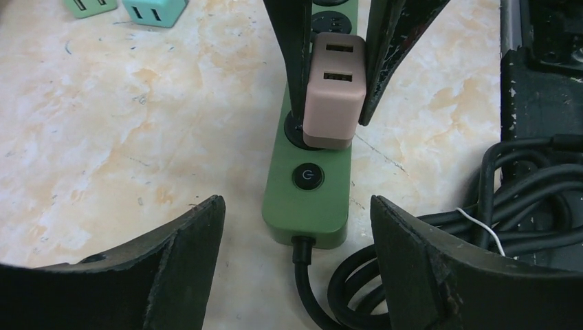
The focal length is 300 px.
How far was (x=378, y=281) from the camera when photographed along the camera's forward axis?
0.545 ft

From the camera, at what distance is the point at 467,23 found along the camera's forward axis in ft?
0.880

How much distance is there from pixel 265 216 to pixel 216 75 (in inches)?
5.55

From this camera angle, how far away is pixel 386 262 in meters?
0.121

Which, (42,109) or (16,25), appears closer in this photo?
(42,109)

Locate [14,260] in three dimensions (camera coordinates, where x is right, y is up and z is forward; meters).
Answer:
(-0.167, -0.057, 0.174)

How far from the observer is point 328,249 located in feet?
0.563

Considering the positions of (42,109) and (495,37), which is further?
(495,37)

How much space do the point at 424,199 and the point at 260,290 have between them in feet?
0.378

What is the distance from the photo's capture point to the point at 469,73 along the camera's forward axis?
0.240m

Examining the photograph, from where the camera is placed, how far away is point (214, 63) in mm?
248

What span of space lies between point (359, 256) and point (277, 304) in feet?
0.170

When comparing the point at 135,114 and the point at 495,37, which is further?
the point at 495,37

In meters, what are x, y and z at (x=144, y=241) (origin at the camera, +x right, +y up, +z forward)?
(-0.046, -0.023, 0.089)

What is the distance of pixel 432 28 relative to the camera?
26.5cm

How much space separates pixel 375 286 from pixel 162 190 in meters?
0.145

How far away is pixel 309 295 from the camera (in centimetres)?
15.1

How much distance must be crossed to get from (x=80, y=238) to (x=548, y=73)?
0.359 metres

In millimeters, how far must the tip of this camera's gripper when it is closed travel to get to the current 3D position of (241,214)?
51

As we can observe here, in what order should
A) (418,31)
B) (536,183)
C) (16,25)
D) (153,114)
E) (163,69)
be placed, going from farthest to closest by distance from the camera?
1. (16,25)
2. (163,69)
3. (153,114)
4. (536,183)
5. (418,31)

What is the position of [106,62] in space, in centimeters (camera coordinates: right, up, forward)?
(-16.3, 8.8, 25.1)

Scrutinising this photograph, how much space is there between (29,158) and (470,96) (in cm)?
32.8

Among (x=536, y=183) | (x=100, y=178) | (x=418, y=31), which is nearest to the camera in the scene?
(x=418, y=31)

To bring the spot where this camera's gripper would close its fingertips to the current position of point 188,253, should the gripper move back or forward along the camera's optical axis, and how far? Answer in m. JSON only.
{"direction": "back", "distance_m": 0.049}

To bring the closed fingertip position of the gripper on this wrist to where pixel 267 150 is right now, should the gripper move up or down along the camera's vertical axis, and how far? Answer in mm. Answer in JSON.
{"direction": "up", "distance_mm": 30}

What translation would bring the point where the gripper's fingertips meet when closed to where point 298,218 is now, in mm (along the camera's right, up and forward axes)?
(1, -8, 3)

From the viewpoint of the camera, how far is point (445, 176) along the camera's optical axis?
0.197 m
